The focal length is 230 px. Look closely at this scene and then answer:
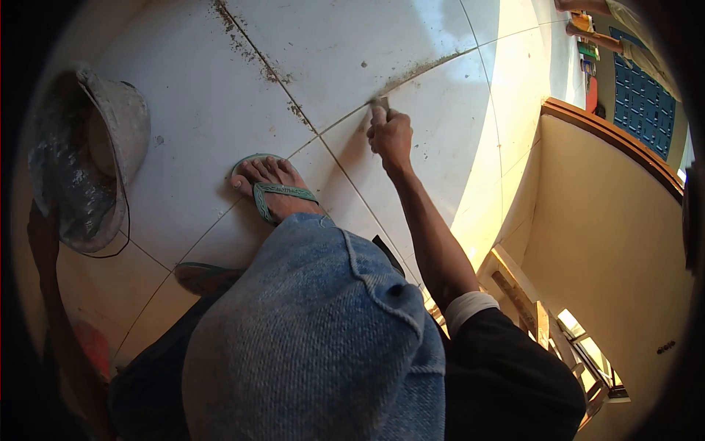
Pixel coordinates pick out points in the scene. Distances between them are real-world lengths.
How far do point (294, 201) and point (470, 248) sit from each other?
82.0cm

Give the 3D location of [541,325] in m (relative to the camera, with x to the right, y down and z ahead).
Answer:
(0.834, 0.484, 0.676)

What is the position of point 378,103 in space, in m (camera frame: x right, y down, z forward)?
(0.044, -0.227, 0.406)

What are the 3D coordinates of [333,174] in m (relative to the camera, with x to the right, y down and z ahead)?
(-0.050, -0.094, 0.475)

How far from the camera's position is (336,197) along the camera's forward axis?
511 millimetres

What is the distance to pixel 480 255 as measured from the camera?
1.01m

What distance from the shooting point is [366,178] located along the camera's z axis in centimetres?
51.8

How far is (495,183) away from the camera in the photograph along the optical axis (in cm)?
74.1

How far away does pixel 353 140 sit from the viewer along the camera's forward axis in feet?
1.48

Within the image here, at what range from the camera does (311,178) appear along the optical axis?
1.517 feet

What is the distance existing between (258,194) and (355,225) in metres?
0.26

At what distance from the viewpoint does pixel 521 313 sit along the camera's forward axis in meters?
1.00

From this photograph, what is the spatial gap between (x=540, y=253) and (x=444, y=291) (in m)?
1.82

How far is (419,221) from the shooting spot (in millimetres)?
356

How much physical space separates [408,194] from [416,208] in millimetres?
26

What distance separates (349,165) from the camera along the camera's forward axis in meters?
0.48

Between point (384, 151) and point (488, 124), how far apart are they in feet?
1.48
